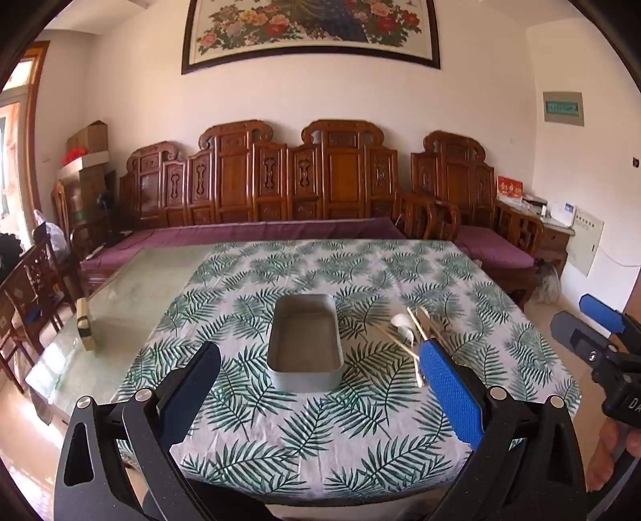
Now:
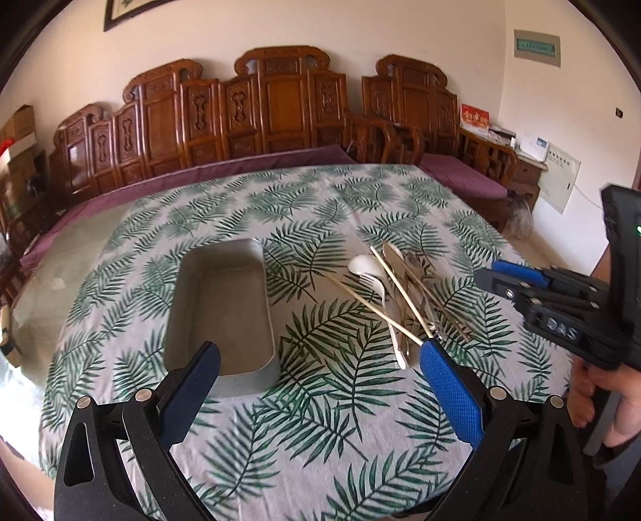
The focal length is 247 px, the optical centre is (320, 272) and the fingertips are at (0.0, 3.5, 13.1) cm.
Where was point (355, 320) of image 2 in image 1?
[392, 355]
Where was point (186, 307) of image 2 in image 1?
[276, 335]
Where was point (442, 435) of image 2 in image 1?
[442, 430]
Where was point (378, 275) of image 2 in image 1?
[411, 328]
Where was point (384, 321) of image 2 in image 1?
[411, 357]
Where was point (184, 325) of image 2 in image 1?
[274, 347]
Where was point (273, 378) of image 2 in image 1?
[336, 383]
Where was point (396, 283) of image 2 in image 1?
[422, 334]
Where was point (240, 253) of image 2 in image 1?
[317, 303]
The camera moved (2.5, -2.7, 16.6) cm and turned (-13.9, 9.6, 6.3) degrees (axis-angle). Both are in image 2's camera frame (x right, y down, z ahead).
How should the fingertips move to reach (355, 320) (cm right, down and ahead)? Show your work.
In image 1: (392, 355)
Lens distortion: too large to triangulate
Depth by eye ~ 30.9 cm
Right of the camera ~ 4.5 cm
Down from the camera ~ 6.1 cm
Offset = (right, down, depth) - fingertips = (4.5, 6.1, 30.9) - (0.0, 3.5, 13.1) = (4.5, 2.6, 17.8) cm
Between the fingers? no
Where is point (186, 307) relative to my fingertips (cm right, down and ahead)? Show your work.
In image 1: (276, 335)
Lens distortion: too large to triangulate
Depth by eye ~ 29.3 cm
Right of the camera ~ -17.9 cm
Down from the camera ~ 4.6 cm
Offset = (right, down, depth) - fingertips = (-17.9, 4.6, 29.3) - (0.0, 3.5, 13.1) = (-17.9, 1.1, 16.2) cm
Between the fingers? no
